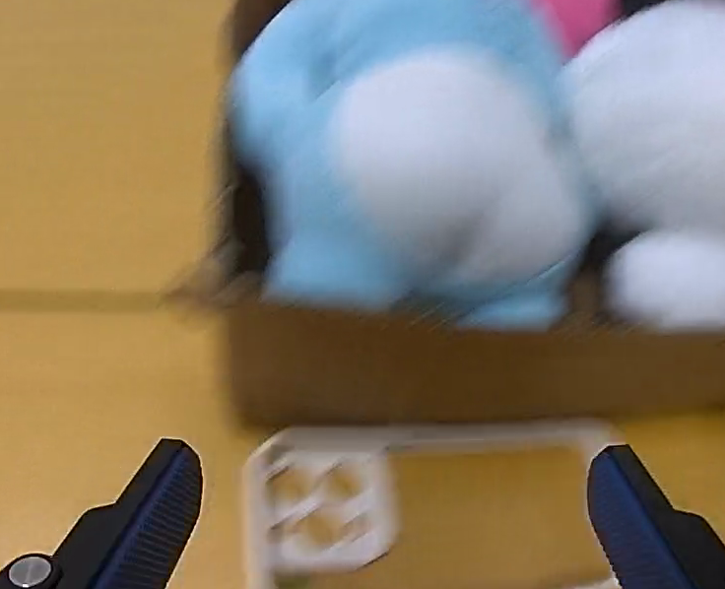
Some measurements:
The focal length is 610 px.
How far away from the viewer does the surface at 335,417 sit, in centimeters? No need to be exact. That's 22 cm.
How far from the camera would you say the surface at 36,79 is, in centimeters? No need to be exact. About 34 cm.
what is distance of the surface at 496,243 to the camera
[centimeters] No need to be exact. Roughly 21 cm from the viewpoint.
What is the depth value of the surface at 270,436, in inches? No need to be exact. I'd estimate 9 in.
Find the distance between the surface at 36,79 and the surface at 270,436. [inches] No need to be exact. The distance is about 11 in.
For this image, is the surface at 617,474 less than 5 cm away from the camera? No.
